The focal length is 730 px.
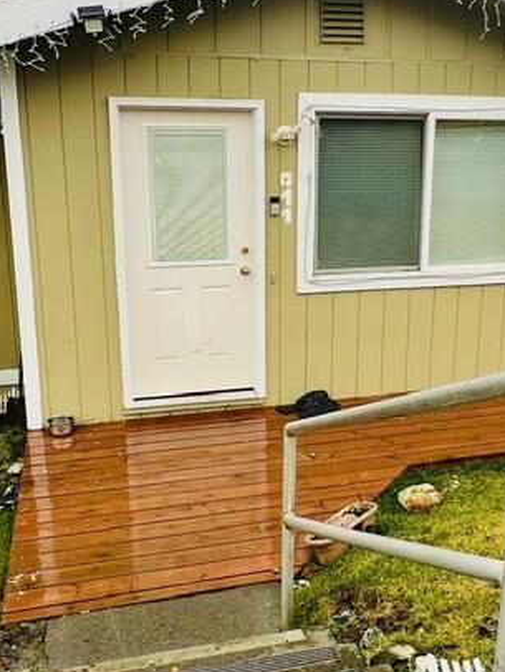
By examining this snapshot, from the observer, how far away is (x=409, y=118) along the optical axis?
16.3 ft

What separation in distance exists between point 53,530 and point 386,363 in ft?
8.68

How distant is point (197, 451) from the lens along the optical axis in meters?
4.61

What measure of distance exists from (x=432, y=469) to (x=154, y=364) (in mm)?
1975

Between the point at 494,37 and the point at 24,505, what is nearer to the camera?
the point at 24,505

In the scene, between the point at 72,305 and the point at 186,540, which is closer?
the point at 186,540

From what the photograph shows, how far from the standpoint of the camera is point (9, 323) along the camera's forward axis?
5.72 metres

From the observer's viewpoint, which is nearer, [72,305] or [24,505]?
[24,505]

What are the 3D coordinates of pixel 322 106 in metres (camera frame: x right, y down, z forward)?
(0.46, -1.52, 4.79)

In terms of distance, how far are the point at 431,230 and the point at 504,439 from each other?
5.13 feet

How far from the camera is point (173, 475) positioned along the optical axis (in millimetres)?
4292

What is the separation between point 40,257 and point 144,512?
179cm

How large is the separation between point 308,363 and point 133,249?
4.79 ft

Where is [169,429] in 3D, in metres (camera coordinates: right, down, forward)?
(-0.55, 0.63, 4.95)

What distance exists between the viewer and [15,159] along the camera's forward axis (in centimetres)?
447

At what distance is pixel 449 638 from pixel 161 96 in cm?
348

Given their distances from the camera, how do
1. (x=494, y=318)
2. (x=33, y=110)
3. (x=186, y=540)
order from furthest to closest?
(x=494, y=318) → (x=33, y=110) → (x=186, y=540)

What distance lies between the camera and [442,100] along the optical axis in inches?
194

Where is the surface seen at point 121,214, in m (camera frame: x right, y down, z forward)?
(-0.83, -0.78, 4.70)

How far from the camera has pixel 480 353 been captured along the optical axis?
17.9 feet

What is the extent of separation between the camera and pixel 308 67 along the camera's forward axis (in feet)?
15.5

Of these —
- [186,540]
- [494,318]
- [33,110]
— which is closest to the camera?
[186,540]

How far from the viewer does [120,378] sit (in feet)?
16.3
